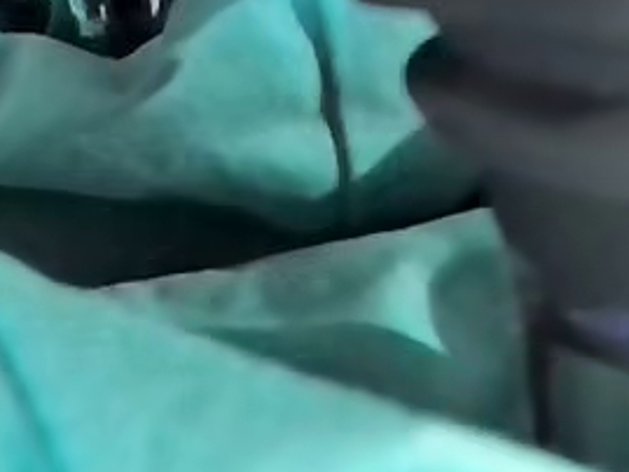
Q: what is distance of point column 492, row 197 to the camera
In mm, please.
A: Approximately 84mm
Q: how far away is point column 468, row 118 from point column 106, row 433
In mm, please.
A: Approximately 52mm
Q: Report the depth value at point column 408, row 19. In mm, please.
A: Approximately 122mm
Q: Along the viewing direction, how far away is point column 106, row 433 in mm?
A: Approximately 79mm
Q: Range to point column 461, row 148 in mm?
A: Approximately 81mm
